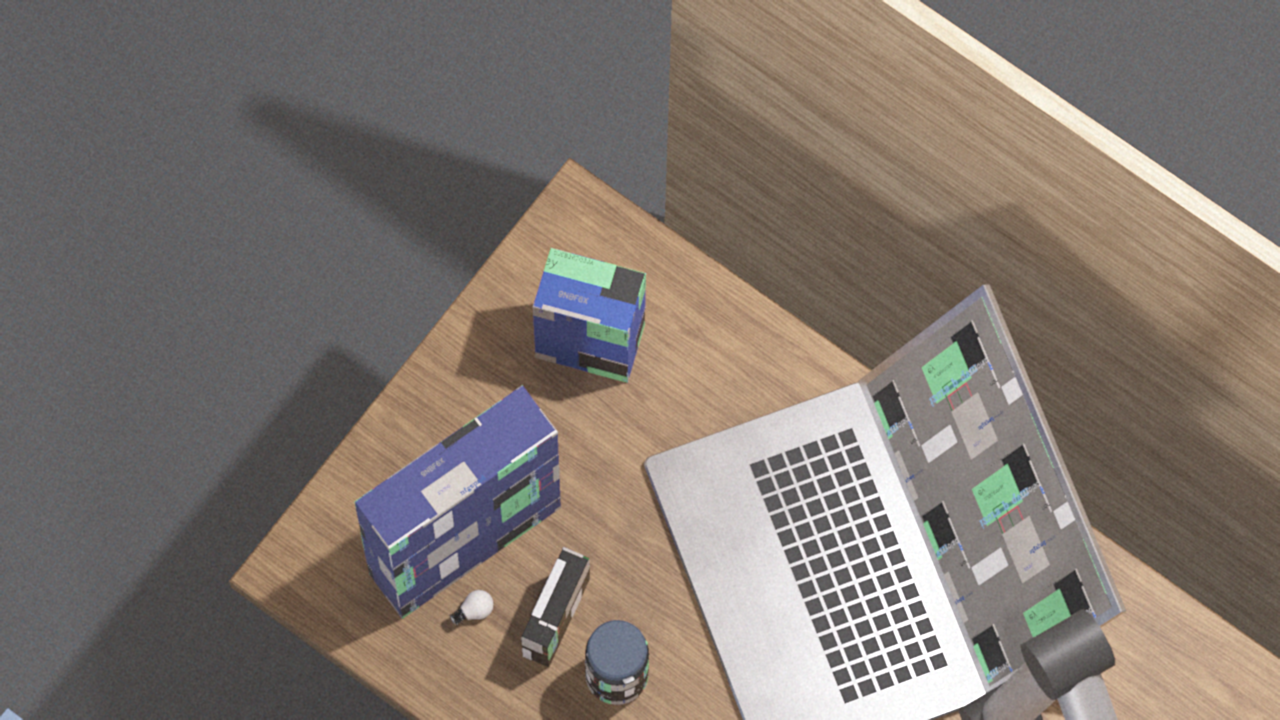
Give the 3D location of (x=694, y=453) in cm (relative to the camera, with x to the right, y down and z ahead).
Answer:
(5.5, 9.4, 435.7)

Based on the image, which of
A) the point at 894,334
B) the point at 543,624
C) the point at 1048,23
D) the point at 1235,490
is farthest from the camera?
the point at 1048,23

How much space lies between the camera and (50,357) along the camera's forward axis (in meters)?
5.11

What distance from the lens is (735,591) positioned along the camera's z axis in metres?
4.31

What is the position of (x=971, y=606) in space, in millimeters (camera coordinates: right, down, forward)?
(328, 244, 4285)

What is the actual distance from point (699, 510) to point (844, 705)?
0.24m

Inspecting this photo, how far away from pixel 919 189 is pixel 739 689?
0.57 m

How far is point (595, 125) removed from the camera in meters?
5.20

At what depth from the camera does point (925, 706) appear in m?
4.28

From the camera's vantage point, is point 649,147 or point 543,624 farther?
point 649,147

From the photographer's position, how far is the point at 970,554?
427.8 centimetres

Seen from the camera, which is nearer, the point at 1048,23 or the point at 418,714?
the point at 418,714

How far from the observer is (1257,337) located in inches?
164.99

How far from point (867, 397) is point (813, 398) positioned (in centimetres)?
5.4

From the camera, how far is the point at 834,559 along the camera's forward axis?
14.182ft

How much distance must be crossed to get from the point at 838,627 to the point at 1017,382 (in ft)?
1.03

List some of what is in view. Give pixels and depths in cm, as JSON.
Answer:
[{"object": "box", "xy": [556, 607], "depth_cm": 423.5}]

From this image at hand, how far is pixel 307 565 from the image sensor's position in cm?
433.1
